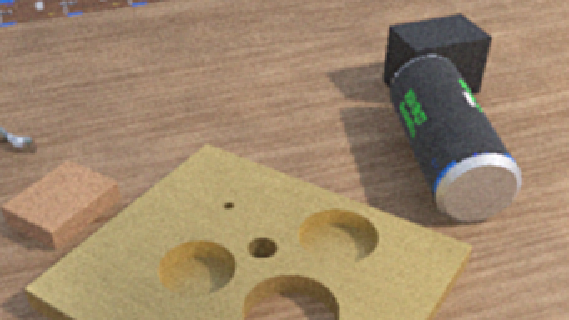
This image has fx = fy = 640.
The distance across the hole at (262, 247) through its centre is 1.8 cm.
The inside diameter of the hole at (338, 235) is 4.9 cm.
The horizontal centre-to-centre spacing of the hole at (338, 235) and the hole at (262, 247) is 4.7 cm.
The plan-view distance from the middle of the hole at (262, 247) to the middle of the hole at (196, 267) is 4.1 cm.
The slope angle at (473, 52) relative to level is 90°.
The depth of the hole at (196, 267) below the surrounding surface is 1.4 cm.
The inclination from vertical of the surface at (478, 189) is 0°.
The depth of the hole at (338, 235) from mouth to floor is 1.2 cm.
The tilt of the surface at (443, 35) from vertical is 90°.
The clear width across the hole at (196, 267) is 4.6 cm.
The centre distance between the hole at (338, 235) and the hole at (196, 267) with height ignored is 8.8 cm.
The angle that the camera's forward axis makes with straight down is 54°.
